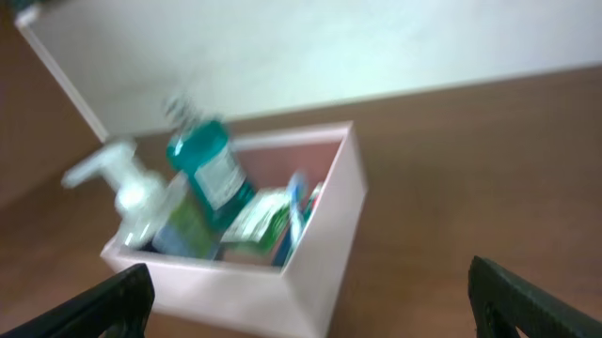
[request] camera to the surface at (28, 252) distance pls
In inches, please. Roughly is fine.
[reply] That's 20 in.
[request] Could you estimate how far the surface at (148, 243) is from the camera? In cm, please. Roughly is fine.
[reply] It's about 27 cm away.
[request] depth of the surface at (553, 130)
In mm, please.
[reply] Roughly 364 mm.
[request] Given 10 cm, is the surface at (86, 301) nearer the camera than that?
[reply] yes
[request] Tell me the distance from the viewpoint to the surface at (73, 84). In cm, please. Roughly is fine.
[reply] It's 88 cm away.
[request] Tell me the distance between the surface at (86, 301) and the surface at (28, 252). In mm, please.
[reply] ~619 mm
